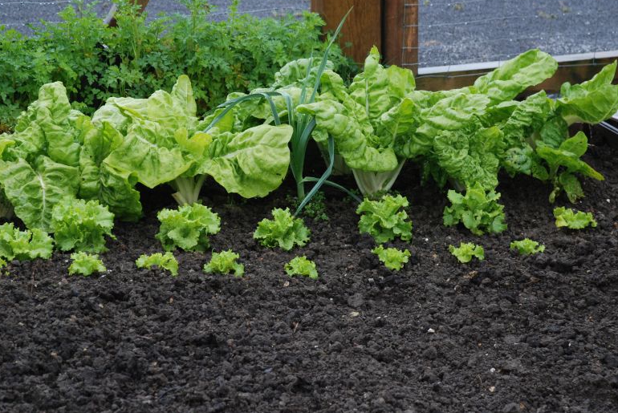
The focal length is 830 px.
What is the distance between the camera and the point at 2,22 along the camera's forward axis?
6.78 m

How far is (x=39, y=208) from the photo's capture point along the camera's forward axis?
128 inches

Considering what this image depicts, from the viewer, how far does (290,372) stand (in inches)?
101

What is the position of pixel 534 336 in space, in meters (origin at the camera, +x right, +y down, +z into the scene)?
(0.76, 0.44, 2.81)

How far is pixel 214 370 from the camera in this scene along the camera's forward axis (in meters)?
2.57

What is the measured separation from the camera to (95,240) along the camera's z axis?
125 inches

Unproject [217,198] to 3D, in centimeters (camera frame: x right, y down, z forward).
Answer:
(-40, -4, 364)

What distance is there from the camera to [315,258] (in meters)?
3.25

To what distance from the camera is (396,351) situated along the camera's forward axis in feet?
8.86

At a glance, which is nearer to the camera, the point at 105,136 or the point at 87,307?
the point at 87,307

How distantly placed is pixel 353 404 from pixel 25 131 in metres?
1.83

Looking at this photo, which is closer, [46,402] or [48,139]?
[46,402]

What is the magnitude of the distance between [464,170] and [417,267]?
51 centimetres

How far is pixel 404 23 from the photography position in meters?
4.68

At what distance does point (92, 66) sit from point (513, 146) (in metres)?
2.11

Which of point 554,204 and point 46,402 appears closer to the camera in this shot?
point 46,402

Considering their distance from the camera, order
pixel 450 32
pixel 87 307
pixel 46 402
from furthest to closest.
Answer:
pixel 450 32 > pixel 87 307 > pixel 46 402

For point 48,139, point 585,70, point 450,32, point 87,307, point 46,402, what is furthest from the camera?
point 450,32

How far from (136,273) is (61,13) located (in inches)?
70.9

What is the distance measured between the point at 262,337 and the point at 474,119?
1.39 m

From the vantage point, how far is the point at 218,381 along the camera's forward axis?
2500mm

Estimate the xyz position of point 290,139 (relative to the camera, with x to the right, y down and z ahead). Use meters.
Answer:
(-0.08, -0.28, 3.51)

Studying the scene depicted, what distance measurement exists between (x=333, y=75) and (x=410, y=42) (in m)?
1.24
